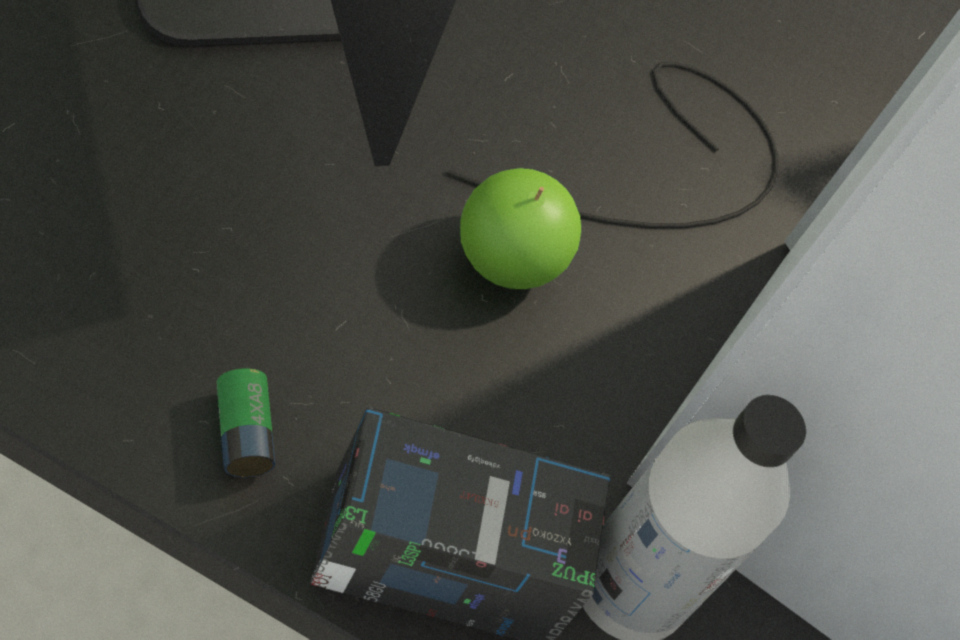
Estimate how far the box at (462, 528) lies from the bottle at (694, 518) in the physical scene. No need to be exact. 11cm.
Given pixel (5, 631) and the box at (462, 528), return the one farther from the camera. Pixel (5, 631).
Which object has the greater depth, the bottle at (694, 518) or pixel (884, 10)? Pixel (884, 10).
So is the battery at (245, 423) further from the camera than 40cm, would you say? Yes.
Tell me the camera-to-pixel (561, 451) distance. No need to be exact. 104cm.
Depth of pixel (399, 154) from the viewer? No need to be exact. 111cm.
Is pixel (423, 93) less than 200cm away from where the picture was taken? Yes.
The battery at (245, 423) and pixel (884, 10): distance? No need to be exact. 56cm.
